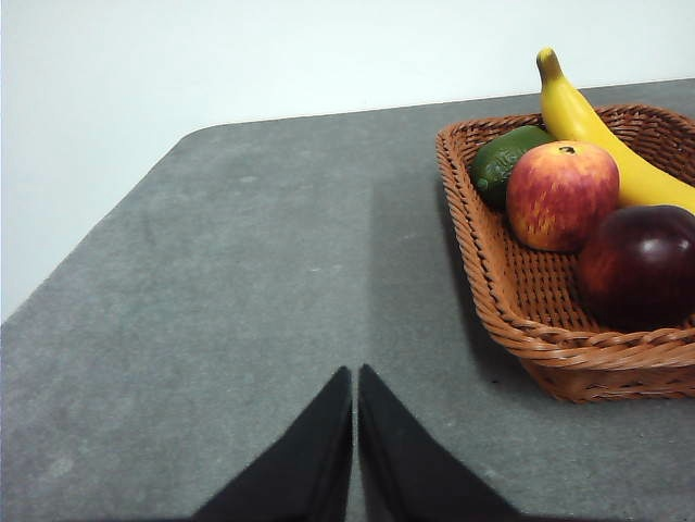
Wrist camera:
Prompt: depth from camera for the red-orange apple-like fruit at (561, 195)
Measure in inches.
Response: 12.1 inches

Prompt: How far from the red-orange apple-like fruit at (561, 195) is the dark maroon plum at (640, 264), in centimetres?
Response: 7.5 centimetres

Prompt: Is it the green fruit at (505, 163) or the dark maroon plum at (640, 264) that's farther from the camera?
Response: the green fruit

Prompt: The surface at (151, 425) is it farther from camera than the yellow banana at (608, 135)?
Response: no

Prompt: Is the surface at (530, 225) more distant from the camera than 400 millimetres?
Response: no

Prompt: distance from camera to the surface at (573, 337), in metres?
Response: 0.202 metres

